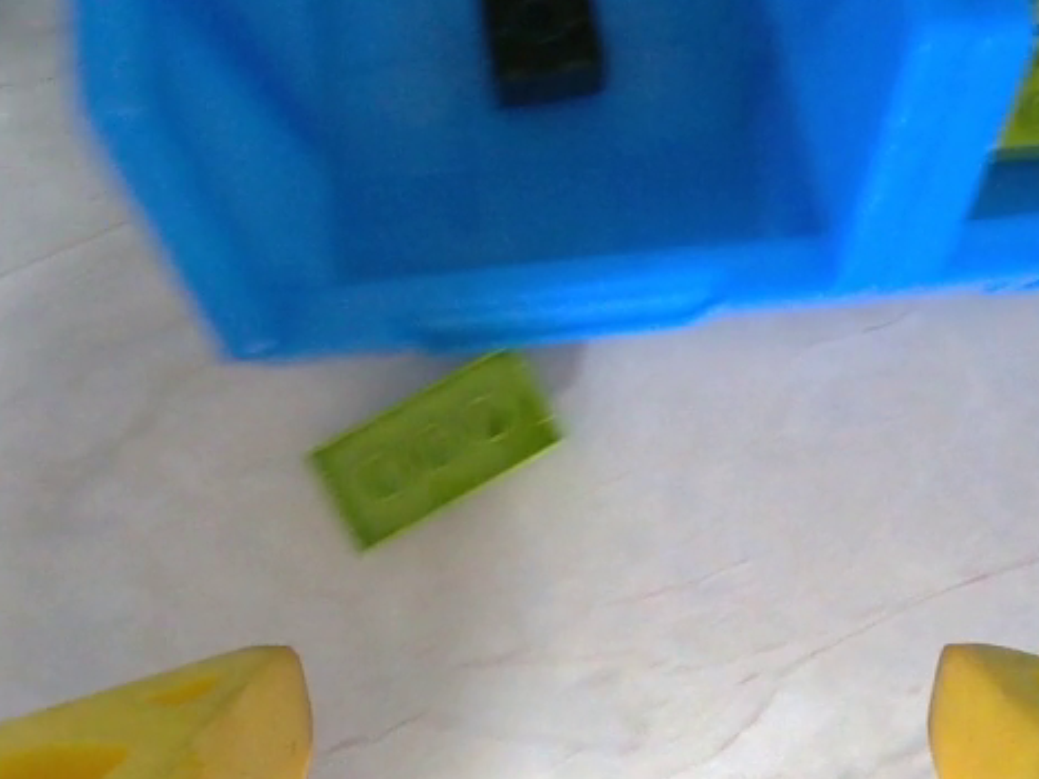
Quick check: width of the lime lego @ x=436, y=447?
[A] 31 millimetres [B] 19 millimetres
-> [A] 31 millimetres
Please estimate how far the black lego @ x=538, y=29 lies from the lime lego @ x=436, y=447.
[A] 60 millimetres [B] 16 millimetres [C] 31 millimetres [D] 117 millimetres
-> [D] 117 millimetres
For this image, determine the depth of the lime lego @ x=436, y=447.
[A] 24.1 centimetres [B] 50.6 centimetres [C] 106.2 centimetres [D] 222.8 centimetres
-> [A] 24.1 centimetres
